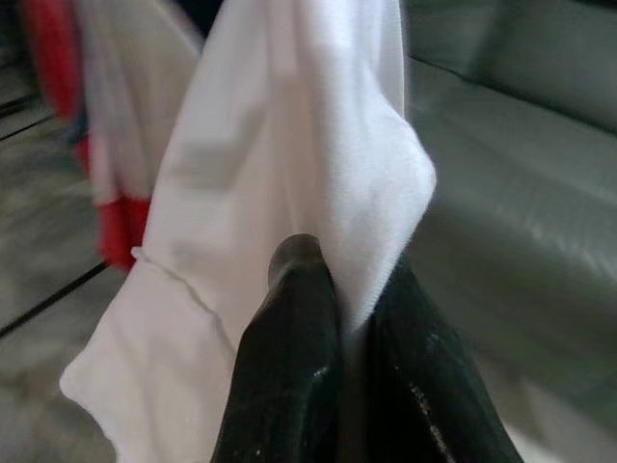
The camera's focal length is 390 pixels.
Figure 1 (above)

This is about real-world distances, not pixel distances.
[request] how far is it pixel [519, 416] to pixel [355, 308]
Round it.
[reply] 94 centimeters
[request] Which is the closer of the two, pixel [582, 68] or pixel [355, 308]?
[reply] pixel [355, 308]
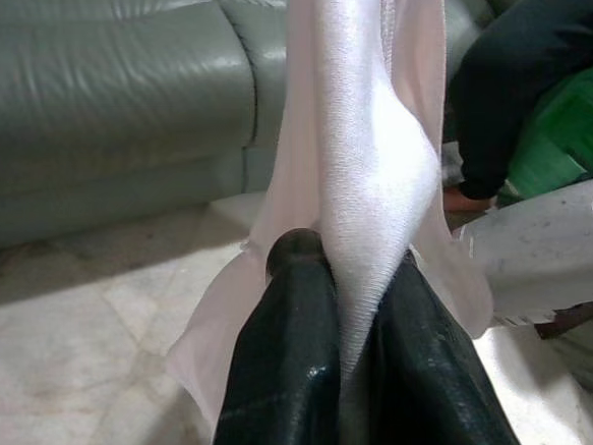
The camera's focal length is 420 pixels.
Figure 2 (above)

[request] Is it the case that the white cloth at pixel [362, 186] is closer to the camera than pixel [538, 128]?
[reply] yes
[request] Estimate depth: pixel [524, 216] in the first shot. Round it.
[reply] 59 centimeters
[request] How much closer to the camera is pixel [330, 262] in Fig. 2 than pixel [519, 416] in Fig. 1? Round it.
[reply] 74 centimeters
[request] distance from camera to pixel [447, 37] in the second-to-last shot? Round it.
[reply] 91 centimeters
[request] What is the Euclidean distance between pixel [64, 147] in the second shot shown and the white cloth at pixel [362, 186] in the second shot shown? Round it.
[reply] 64 centimeters
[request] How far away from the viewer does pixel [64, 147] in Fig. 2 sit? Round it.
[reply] 60 centimeters
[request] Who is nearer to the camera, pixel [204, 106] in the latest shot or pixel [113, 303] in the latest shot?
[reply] pixel [204, 106] in the latest shot
